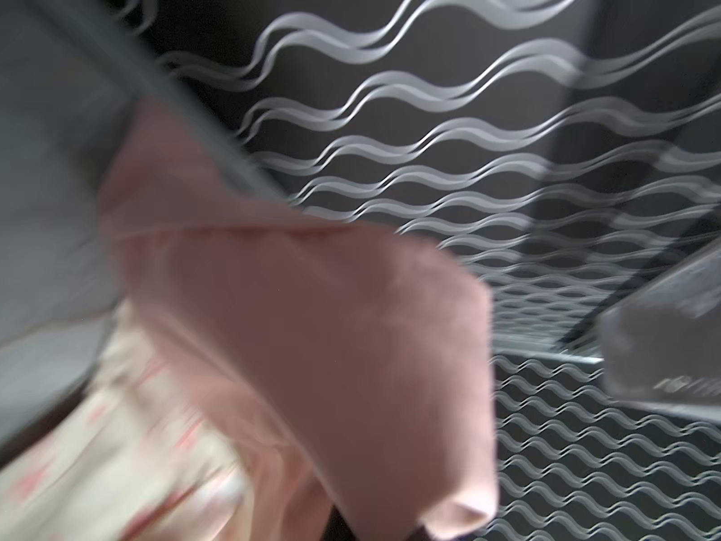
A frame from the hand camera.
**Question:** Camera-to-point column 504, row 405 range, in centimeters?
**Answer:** 73.5 centimeters.

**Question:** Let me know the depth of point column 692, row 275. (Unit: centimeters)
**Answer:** 21.4 centimeters.

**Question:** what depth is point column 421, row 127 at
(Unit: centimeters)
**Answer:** 20.6 centimeters.

